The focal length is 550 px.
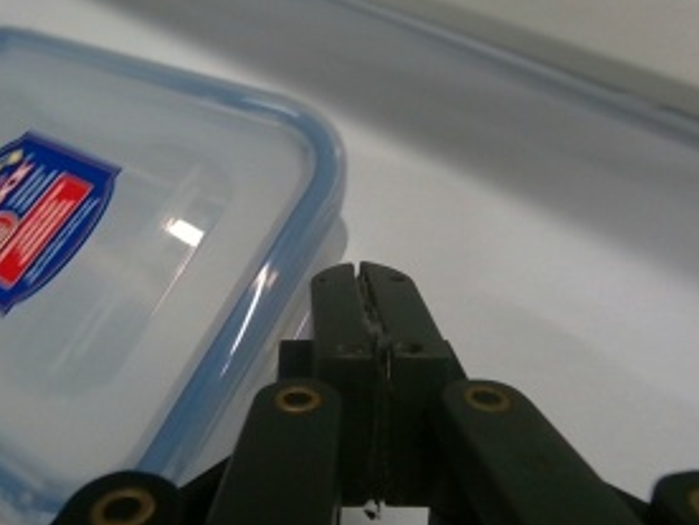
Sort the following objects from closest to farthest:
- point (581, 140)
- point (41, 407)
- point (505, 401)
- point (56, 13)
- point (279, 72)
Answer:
point (505, 401), point (41, 407), point (581, 140), point (279, 72), point (56, 13)

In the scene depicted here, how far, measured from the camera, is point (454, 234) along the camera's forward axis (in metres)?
0.155

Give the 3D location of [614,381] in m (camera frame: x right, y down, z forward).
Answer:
(0.061, 0.028, 0.132)

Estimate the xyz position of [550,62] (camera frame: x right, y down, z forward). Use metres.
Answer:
(0.060, -0.060, 0.170)

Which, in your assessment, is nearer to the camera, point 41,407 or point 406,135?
point 41,407

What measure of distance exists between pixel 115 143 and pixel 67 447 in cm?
10.3

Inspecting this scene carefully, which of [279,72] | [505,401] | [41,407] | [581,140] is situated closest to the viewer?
[505,401]

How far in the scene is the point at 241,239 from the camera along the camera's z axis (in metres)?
0.160

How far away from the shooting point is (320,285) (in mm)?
105

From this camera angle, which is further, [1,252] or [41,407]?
[1,252]

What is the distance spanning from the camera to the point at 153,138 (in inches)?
7.15

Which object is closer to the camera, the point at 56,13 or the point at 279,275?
the point at 279,275

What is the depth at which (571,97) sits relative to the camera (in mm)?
173

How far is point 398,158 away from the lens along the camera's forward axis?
0.170m

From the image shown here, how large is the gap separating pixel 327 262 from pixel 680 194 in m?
0.096

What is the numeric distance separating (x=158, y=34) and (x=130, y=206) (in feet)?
0.273

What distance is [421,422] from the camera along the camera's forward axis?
0.252 ft

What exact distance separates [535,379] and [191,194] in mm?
112

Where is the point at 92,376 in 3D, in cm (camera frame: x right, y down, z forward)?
(-6.7, 3.0, 13.8)

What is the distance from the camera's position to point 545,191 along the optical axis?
6.23 inches

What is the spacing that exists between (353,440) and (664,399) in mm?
88

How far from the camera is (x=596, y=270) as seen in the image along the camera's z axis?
0.477ft
